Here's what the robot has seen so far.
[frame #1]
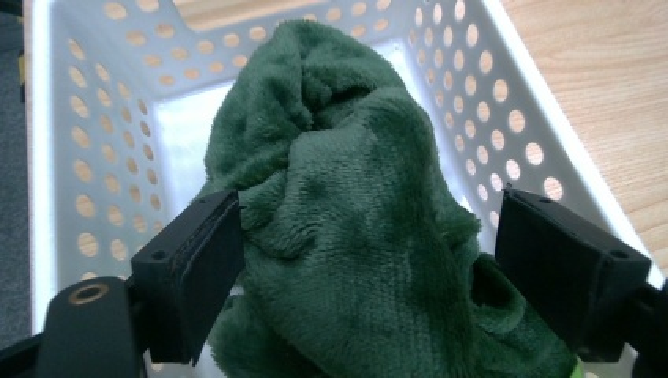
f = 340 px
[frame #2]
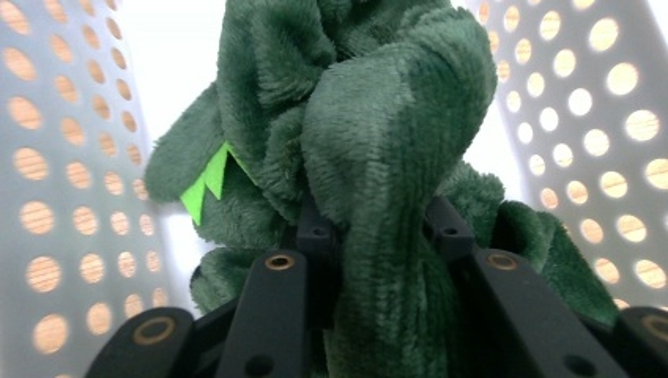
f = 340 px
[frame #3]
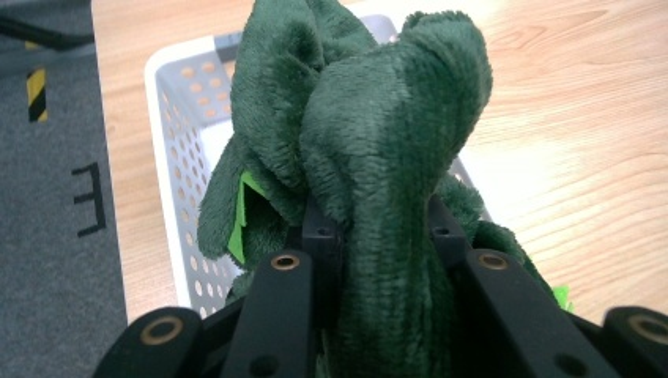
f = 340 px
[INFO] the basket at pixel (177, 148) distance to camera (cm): 21.8
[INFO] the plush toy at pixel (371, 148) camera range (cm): 6.5
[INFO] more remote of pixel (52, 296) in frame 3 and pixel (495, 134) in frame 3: pixel (52, 296) in frame 3
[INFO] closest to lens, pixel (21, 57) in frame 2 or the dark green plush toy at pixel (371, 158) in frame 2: dark green plush toy at pixel (371, 158) in frame 2
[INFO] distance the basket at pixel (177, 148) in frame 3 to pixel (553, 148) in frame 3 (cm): 29.2
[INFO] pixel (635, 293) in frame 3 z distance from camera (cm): 24.4
